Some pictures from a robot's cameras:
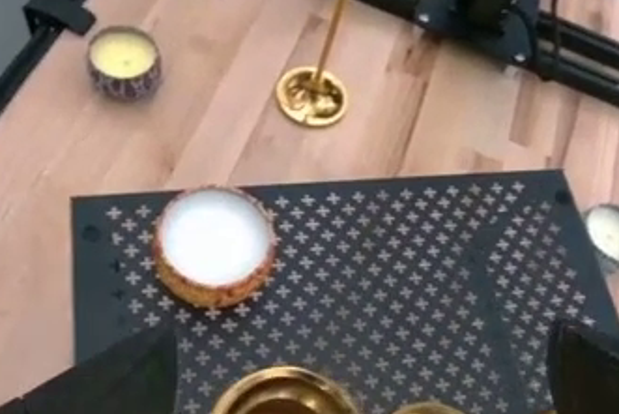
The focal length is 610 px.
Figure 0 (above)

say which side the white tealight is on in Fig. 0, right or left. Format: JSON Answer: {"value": "left"}
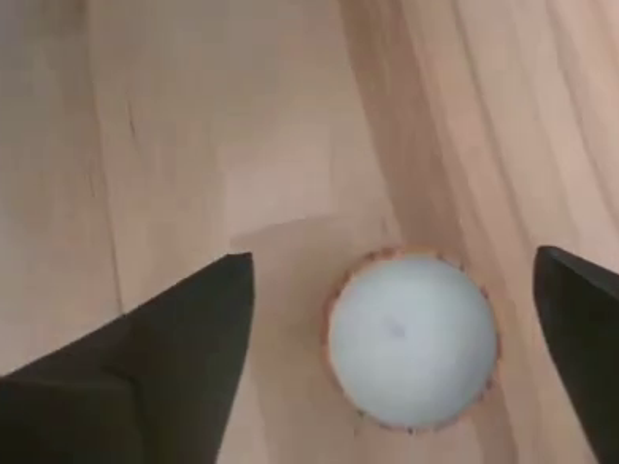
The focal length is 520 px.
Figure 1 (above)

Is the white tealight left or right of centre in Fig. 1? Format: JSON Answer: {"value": "right"}
